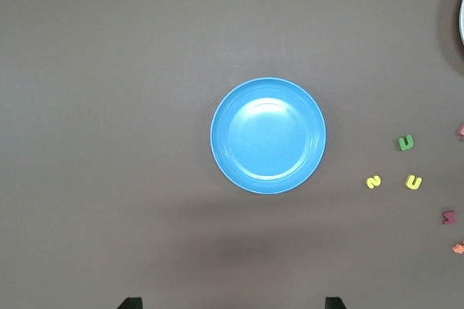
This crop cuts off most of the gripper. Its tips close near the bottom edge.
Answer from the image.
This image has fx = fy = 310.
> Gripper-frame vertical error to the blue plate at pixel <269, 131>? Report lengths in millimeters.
It's 126 mm up in the gripper's frame.
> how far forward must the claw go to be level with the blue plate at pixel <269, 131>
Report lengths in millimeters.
391 mm ahead.
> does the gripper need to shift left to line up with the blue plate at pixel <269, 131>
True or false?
False
